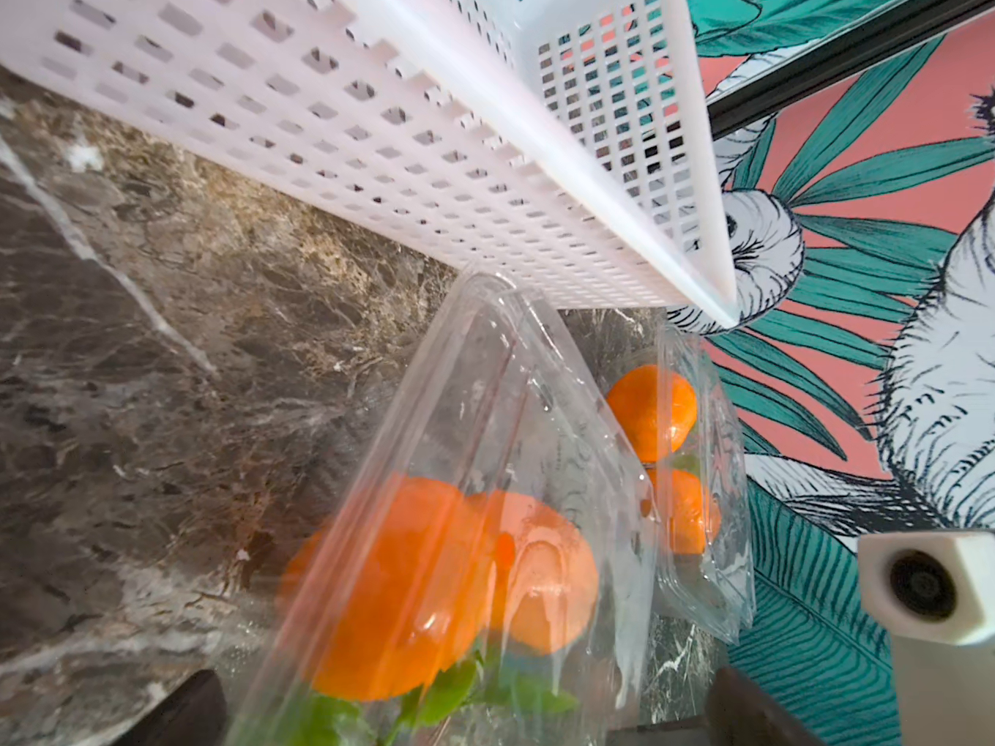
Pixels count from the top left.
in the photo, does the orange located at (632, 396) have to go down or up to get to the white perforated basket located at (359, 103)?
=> up
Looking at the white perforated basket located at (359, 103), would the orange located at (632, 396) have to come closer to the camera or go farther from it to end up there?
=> closer
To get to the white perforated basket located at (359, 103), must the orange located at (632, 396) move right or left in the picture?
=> left
